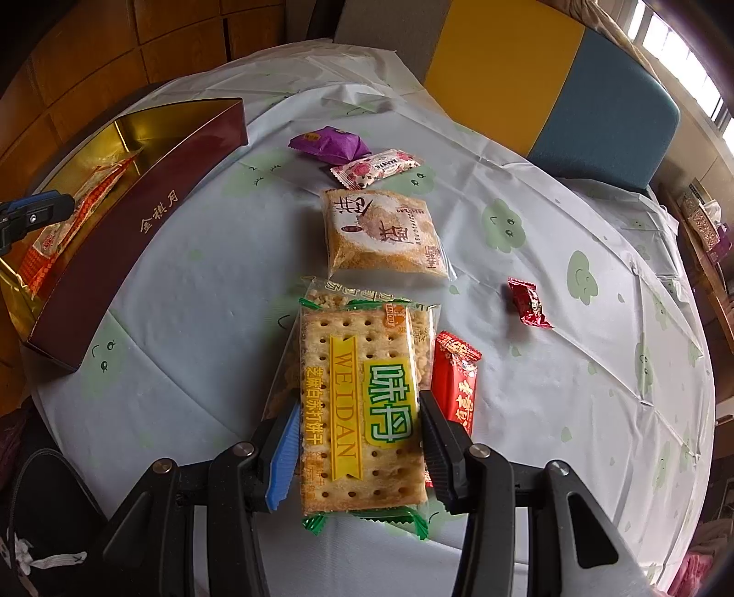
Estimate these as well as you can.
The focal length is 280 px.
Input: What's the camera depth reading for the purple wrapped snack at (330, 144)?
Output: Approximately 19.0 cm
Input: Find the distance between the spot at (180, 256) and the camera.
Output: Approximately 16.9 cm
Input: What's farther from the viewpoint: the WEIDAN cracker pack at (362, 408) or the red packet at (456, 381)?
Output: The red packet
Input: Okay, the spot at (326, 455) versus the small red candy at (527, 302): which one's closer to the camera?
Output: The spot at (326, 455)
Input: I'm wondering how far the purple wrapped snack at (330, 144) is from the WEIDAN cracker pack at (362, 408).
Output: Approximately 19.3 cm
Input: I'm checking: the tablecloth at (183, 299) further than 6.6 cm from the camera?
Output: Yes
